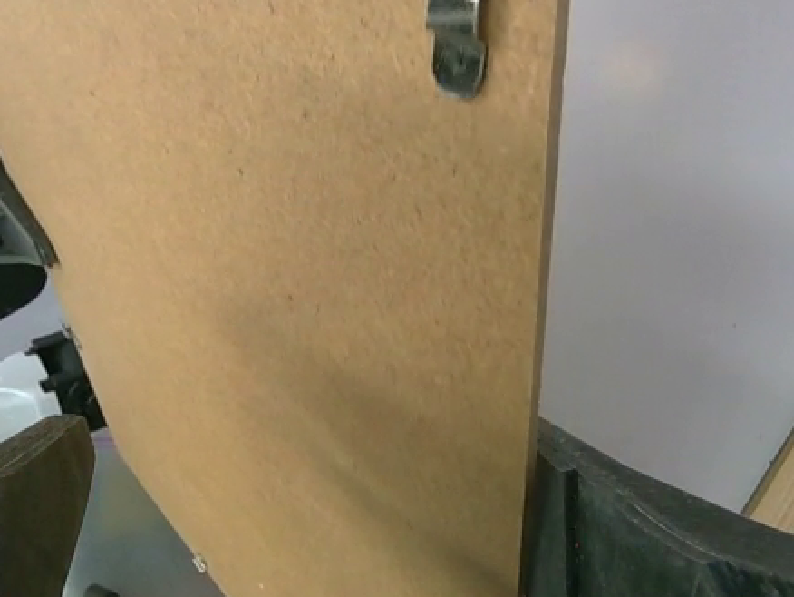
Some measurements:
Could you work out how far sideways the hand must move to line up with the small metal clip at pixel column 450, row 26?
A: left 2.2 centimetres
B: right 2.2 centimetres
Answer: B
Find: distance between gripper tips and the board at pixel column 301, row 238.
A: 4.0 centimetres
B: 1.9 centimetres
C: 0.9 centimetres
Answer: A
